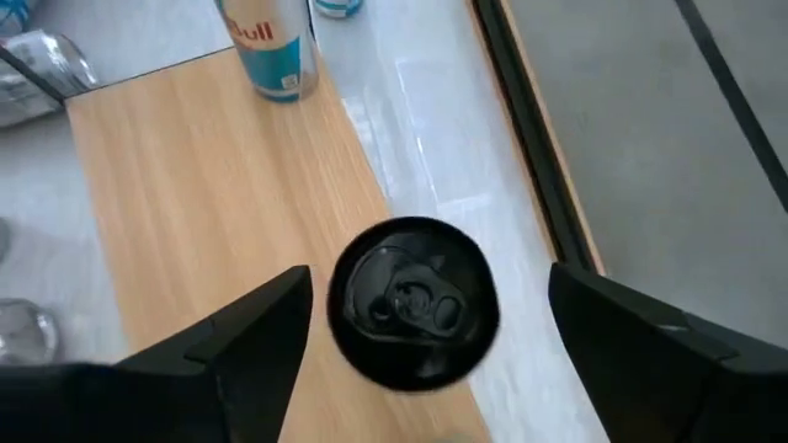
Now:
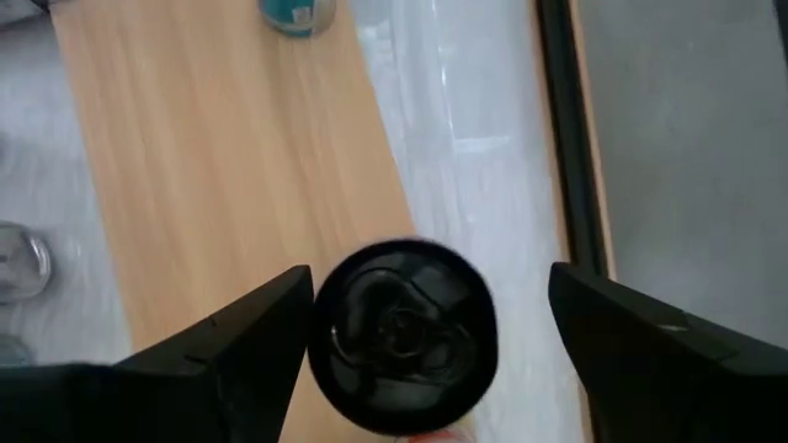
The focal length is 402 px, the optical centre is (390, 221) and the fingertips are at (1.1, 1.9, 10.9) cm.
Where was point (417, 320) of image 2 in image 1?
[423, 289]
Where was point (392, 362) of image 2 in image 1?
[402, 329]
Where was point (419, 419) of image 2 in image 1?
[432, 382]
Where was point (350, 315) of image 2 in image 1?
[360, 292]
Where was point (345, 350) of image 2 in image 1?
[358, 324]
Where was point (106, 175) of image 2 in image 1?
[117, 246]
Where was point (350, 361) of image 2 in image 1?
[364, 333]
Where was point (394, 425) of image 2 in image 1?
[412, 385]
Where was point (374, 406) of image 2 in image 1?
[391, 374]
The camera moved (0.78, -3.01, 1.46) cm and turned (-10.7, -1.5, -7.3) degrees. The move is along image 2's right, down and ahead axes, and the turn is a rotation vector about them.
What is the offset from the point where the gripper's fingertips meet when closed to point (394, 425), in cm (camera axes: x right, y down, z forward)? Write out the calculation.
Match in image 1: (412, 385)
Lens distortion: small
With the camera's turn undone = (412, 385) rotated by (10.7, 1.5, 7.3) degrees = (406, 305)
Disparity in y = 305 - 425 = -120 px
Pixels from centre = 305 - 221 = 84 px
Depth = (focal length * move down - pixels from centre * move ahead) / disparity = (402 * (-3.01) - 84 * 1.46) / (-120) = (-1210.02 - 122.64) / (-120) = -1332.66 / (-120) = 11.1 cm
Right of the camera = (x - centre x) * depth / focal length = (394 - 390) * 11.1 / 402 = 0.1 cm
Down from the camera = (y - centre y) * depth / focal length = (425 - 221) * 11.1 / 402 = 5.6 cm
From the fingertips = (right, down, depth) - fingertips = (0.1, 5.6, 11.1) - (1.1, 1.9, 10.9) = (-1.0, 3.7, 0.2) cm
Between the fingers? no
